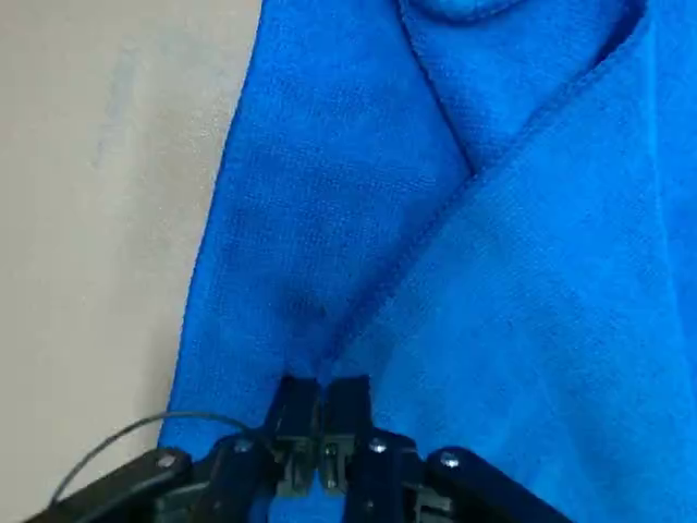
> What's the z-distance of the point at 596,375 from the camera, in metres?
It's 0.183 m away.
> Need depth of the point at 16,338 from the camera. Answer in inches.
Maybe 6.0 in.
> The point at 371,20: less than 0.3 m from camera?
Yes.
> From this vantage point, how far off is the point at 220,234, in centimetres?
It's roughly 15.4 cm from the lens.
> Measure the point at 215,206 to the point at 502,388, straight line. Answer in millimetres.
My estimate is 140 mm.
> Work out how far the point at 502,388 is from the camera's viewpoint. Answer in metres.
0.182 m or so.
